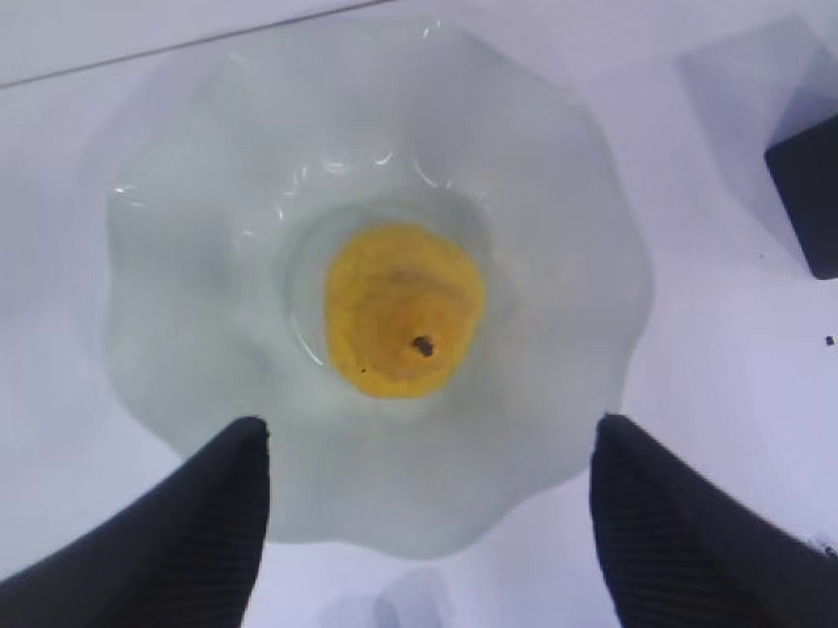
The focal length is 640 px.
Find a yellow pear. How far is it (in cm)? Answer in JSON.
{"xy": [405, 327], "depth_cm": 29.4}
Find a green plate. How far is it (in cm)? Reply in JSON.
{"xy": [183, 261], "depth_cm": 28.4}
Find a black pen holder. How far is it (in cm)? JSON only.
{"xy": [811, 198], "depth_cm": 30.4}
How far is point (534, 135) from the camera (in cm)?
30.9
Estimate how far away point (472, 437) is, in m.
0.299
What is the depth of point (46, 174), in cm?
28.5
